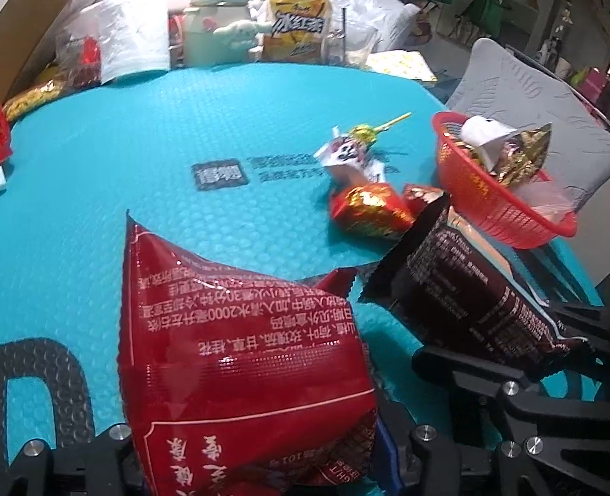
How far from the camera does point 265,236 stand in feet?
0.633

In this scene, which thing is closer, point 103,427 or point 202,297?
point 202,297

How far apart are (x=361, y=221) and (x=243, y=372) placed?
142mm

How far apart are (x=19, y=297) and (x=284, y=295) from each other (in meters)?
0.171

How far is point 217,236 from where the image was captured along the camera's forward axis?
0.609 feet

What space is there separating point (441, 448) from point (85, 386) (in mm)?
150

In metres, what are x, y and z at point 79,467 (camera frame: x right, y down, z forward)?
(-0.058, 0.056, 0.049)

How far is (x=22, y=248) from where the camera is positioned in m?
0.146

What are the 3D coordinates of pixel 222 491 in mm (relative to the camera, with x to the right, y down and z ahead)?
(-20, 61, 59)

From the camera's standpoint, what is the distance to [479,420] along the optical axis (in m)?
0.137

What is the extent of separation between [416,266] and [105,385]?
15.0 centimetres

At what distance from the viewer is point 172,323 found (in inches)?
2.68

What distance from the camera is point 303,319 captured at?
0.079 metres

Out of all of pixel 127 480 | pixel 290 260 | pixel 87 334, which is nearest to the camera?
pixel 127 480

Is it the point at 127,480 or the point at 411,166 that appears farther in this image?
the point at 411,166

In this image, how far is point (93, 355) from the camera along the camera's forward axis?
0.120 meters

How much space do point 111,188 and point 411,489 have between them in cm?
24.6

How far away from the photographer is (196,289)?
7.4 centimetres

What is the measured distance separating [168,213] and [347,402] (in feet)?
0.547

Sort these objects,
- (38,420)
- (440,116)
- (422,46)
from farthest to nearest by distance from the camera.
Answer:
(422,46) > (440,116) > (38,420)

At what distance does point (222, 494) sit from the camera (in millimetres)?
59

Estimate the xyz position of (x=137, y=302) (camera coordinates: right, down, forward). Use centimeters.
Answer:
(-4.1, 1.3, 6.8)

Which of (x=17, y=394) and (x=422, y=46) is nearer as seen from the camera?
(x=17, y=394)
